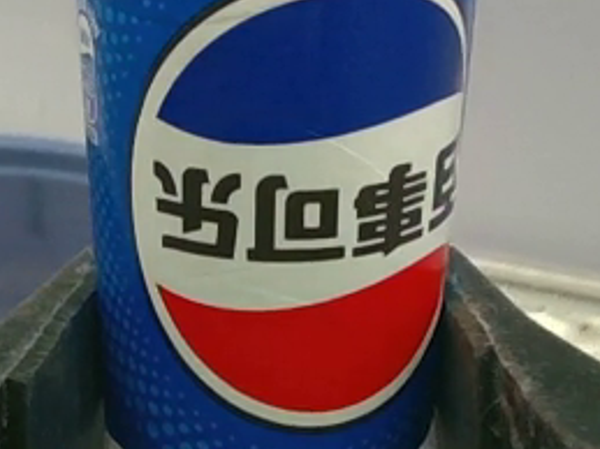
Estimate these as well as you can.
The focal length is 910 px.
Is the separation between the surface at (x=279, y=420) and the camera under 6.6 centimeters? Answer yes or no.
No.
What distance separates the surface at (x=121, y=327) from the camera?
I'd say 11.2 centimeters.
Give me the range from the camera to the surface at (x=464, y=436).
Looks like 11.8 centimeters.
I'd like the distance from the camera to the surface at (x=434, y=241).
Around 11.1 centimeters.
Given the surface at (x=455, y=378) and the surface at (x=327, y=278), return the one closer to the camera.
That would be the surface at (x=327, y=278).
